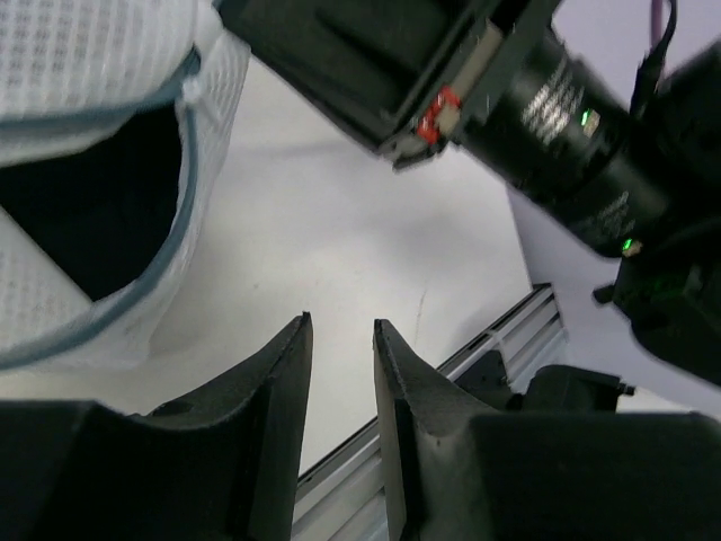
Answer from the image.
Pixel (185, 296) has a depth from the camera of 27.1 cm.
Pixel (114, 117) has a depth from the camera of 13.3 cm.
Pixel (445, 333) has a depth from the camera of 45.4 cm.
